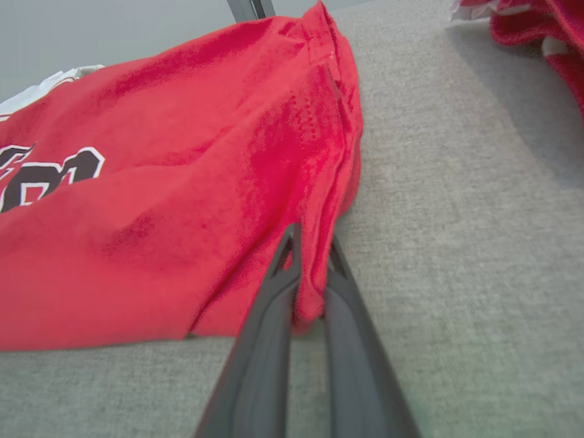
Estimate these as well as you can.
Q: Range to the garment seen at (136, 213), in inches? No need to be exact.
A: 5 in
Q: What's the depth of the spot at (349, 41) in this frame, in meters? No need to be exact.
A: 0.20 m
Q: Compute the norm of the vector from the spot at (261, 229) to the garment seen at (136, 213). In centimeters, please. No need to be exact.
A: 5 cm
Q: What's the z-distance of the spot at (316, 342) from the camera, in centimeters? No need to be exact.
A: 10 cm
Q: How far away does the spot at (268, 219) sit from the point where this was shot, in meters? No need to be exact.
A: 0.11 m
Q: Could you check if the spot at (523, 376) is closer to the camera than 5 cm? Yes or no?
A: No
